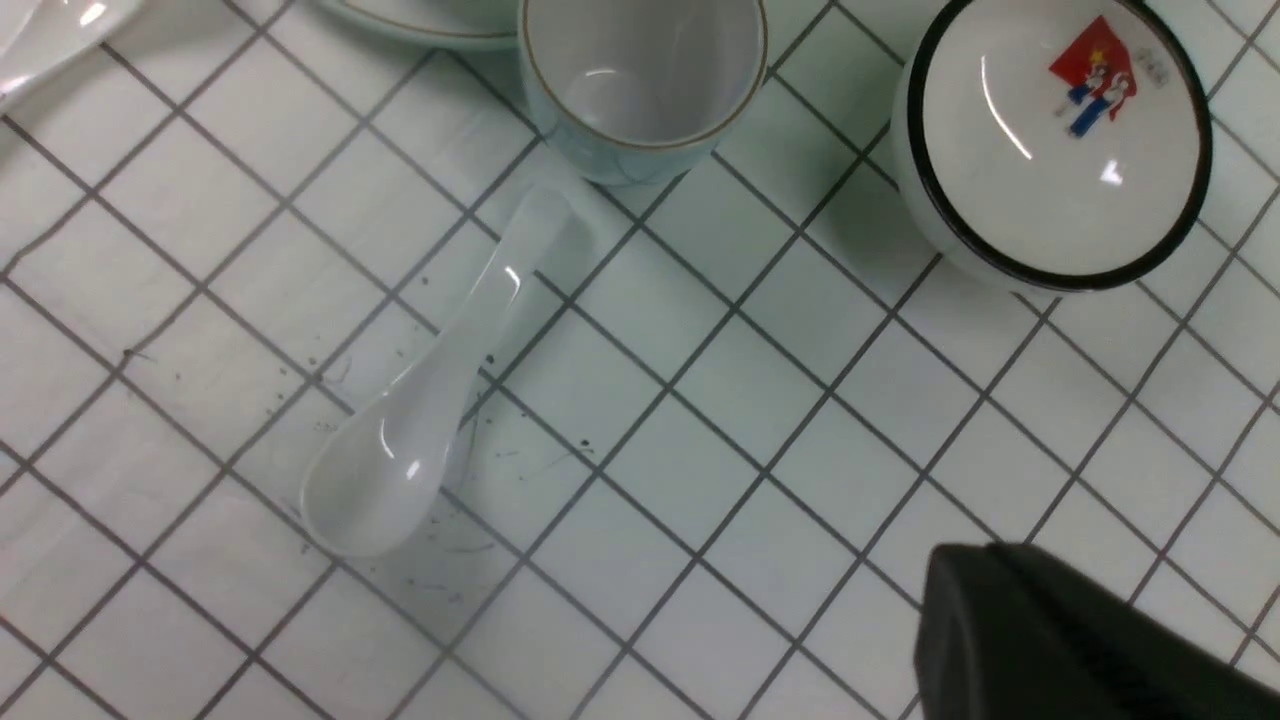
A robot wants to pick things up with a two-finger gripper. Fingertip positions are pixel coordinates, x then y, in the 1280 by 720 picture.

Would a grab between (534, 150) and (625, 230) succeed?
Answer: No

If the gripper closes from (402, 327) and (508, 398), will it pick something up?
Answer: Yes

